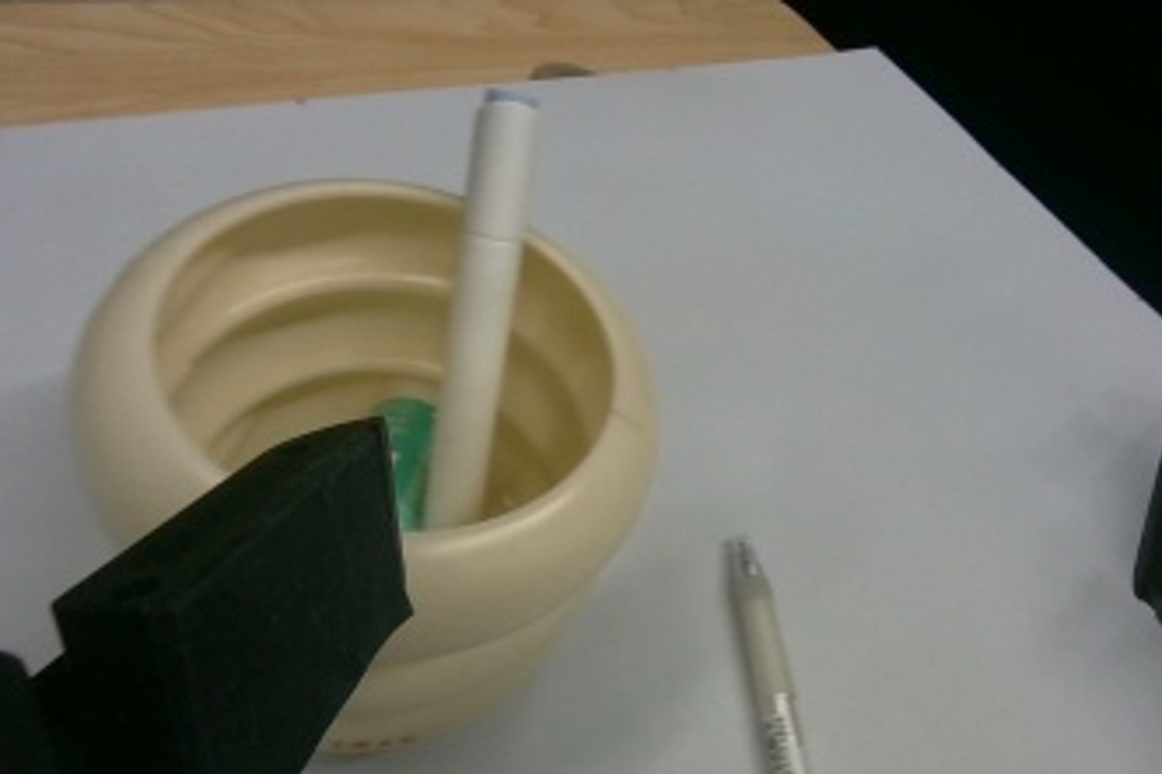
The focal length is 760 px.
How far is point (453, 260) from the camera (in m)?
0.176
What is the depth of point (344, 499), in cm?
7.8
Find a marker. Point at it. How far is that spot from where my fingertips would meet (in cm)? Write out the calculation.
Where the fingertips would meet: pixel (761, 472), depth ≈ 11.4 cm
Marker: pixel (481, 299), depth ≈ 15.5 cm
Forward = object depth − fingertip depth = 15.5 − 11.4 = 4.1 cm
Right of the fingertips ≈ -5.3 cm
Down from the fingertips ≈ -3.2 cm
Distance = √(forward² + right² + down²) = √(4.1² + (-5.3)² + (-3.2)²) = 7.4 cm
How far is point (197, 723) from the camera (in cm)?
5.8
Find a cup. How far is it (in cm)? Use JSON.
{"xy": [442, 607], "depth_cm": 11.9}
